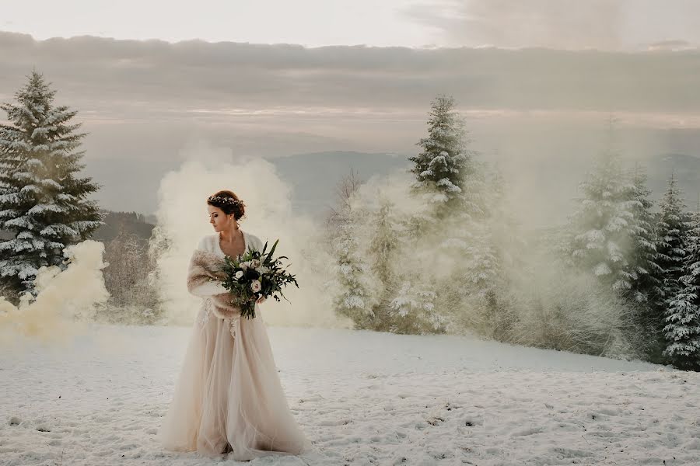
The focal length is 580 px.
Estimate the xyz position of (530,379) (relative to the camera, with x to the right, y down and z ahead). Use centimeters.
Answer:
(339, 275, 1090)

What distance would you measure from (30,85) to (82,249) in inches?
399

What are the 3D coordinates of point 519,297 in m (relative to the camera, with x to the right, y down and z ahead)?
(7.32, 2.80, 25.06)

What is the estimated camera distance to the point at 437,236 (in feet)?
87.9

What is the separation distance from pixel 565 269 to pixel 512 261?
2.60 metres

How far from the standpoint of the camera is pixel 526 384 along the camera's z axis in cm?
1018

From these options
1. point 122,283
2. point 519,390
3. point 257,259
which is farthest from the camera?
point 122,283

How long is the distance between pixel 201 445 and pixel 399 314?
18945mm

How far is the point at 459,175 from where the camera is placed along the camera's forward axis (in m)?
27.4

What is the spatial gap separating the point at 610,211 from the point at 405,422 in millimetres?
23553

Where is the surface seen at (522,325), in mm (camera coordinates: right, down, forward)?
(7241, 3874, 24453)

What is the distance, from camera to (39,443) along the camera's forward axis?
260 inches

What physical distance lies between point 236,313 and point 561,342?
21220 millimetres

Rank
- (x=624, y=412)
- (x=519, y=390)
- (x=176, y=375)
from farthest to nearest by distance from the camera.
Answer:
(x=176, y=375), (x=519, y=390), (x=624, y=412)

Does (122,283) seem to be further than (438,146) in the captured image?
Yes

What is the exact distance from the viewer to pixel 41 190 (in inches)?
945

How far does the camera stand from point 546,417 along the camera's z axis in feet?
24.4

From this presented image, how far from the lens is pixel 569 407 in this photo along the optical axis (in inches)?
313

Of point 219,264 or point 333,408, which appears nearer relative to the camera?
point 219,264

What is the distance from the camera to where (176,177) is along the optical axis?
2105cm

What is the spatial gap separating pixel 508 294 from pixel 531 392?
54.6 feet

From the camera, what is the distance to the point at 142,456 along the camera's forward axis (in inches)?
239

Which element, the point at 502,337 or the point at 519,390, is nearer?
the point at 519,390
